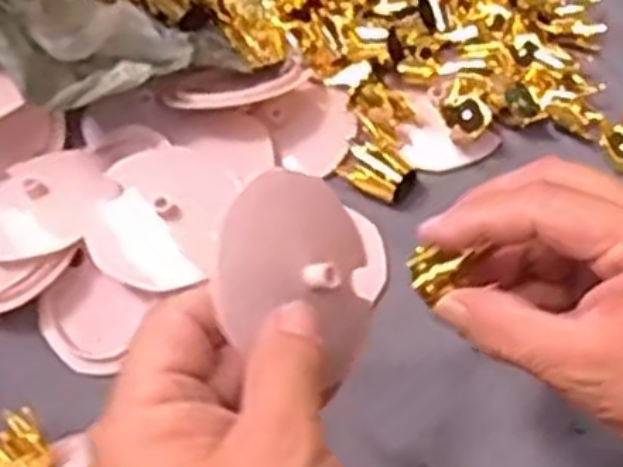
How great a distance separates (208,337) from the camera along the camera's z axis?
313 mm

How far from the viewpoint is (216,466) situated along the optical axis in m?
0.278

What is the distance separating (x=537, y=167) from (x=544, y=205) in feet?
0.106

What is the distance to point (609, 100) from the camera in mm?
506

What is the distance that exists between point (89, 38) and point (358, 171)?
0.147 metres

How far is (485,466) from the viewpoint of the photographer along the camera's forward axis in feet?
1.388

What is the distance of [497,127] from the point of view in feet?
1.678

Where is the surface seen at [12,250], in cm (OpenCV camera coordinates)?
(-16.8, 1.2, 61.0)

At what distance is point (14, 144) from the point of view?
0.587 meters

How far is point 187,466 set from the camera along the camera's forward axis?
0.278 metres

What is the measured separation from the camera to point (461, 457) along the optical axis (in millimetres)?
430

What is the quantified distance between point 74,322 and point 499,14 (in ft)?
0.930

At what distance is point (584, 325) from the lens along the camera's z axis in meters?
0.299

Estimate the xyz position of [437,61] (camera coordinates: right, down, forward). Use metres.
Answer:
(0.070, -0.094, 0.527)

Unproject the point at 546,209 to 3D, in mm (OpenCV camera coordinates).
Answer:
(76, -8, 305)
